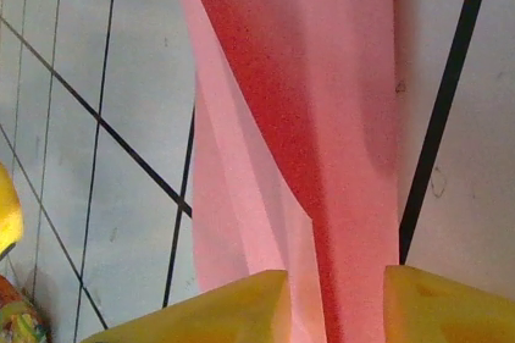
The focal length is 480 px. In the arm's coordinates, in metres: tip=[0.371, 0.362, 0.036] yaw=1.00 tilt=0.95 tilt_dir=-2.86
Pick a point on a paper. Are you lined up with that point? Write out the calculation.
Paper: pixel (295, 183)
Spot straight below the gripper: (403, 274)
Gap right in the image ≈ -0.033 m
Gap up in the image ≈ 0.020 m
Image right, in the arm's axes = (cos(yaw), sin(yaw)) = (cos(1.00), sin(1.00)) = (0.540, 0.841)
Image up, in the arm's axes = (-sin(yaw), cos(yaw)) = (-0.841, 0.540)
Move = gap right · image right + gap up · image up = -0.033 · (0.540, 0.841) + 0.020 · (-0.841, 0.540) = (-0.035, -0.017) m
Target = tip + move = (0.371, 0.362) + (-0.035, -0.017) = (0.336, 0.345) m
Length of the move = √((-0.035)² + (-0.017)²) = 0.039 m
Lined up (within 0.02 m)? 0.039 ≥ 0.02, so no
